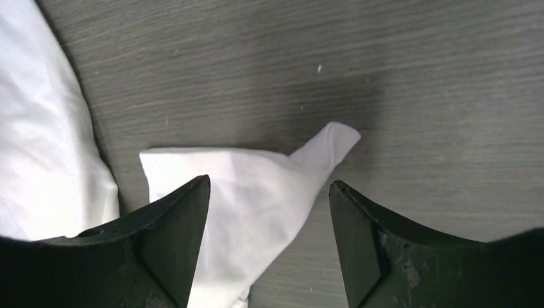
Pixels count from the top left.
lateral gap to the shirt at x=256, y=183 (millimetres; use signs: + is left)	8
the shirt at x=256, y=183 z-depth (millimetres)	178
